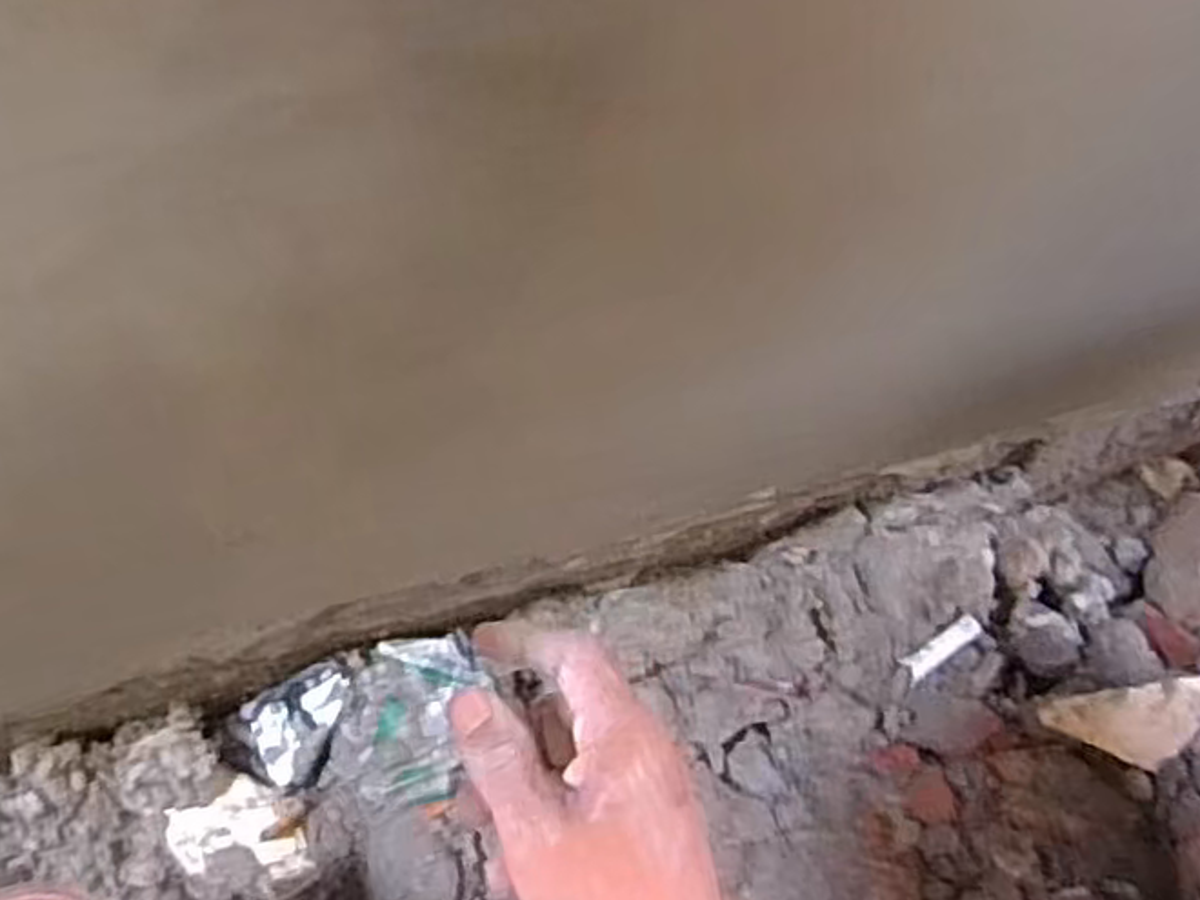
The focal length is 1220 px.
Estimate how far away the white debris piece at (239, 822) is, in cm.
84.8
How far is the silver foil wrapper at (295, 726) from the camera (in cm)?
84.7
